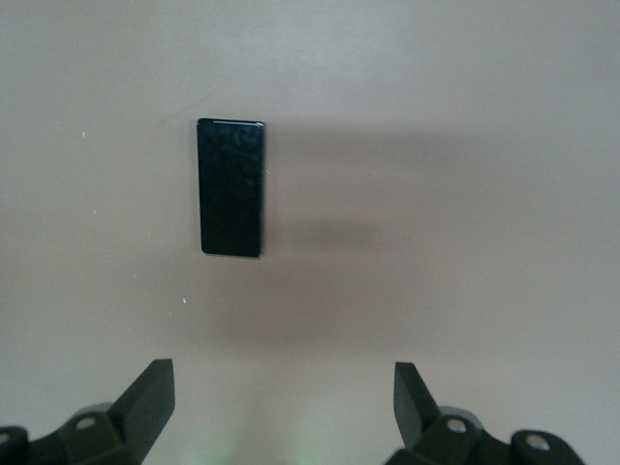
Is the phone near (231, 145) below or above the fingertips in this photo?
Above.
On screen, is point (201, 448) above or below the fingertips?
Below.
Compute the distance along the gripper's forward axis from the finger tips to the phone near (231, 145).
26.2 centimetres.
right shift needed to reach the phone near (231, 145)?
No.
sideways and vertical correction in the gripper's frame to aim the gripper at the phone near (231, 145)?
Left: 7.5 centimetres and up: 12.7 centimetres.
